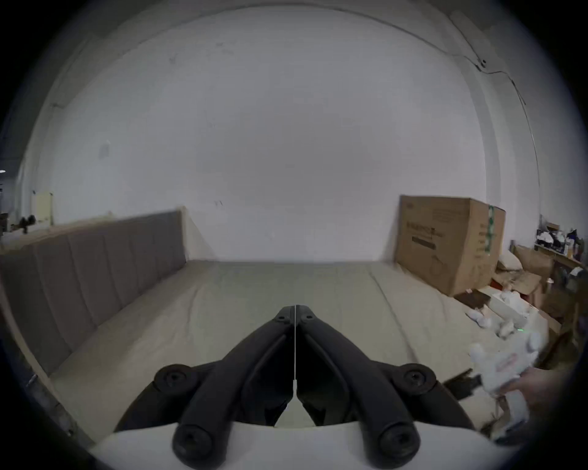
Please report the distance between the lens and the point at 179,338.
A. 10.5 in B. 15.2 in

B

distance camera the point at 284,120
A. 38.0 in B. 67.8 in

A

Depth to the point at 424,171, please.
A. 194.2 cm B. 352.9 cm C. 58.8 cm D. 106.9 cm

D

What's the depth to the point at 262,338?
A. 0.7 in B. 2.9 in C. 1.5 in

B

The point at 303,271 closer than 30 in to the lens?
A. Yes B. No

B

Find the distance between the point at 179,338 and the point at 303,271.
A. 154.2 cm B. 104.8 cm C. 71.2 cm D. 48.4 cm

C

